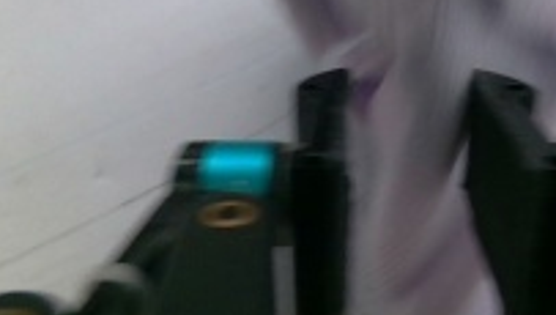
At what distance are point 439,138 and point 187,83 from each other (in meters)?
0.095

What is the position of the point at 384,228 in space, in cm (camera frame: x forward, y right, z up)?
(12.1, 2.2, -1.4)

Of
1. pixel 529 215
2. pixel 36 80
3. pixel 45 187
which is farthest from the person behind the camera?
pixel 36 80

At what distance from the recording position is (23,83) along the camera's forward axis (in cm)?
18.2

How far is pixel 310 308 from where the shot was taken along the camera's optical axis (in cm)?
8.6

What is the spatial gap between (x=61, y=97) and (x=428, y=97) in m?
0.113

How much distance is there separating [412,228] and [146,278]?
67 millimetres

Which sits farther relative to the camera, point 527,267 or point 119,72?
point 119,72

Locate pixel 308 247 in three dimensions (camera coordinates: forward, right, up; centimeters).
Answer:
(8.3, 0.4, -1.2)

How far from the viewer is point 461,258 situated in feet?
0.407

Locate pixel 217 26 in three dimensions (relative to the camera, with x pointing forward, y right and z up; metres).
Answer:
(0.202, -0.020, 0.045)

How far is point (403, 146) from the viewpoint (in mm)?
117

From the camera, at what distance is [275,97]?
18.5 centimetres

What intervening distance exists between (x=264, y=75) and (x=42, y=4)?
0.078 m

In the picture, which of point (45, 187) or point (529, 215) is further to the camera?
point (45, 187)

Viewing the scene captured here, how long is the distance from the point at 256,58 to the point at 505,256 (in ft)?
0.413

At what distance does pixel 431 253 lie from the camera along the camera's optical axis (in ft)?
0.404

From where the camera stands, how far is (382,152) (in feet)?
0.393

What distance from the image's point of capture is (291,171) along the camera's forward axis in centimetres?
8.1

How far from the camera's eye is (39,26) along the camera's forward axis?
19.7cm

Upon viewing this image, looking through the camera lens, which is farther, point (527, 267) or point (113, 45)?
point (113, 45)

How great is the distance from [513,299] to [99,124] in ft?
0.419

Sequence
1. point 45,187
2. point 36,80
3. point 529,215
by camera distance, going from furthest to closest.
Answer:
point 36,80, point 45,187, point 529,215
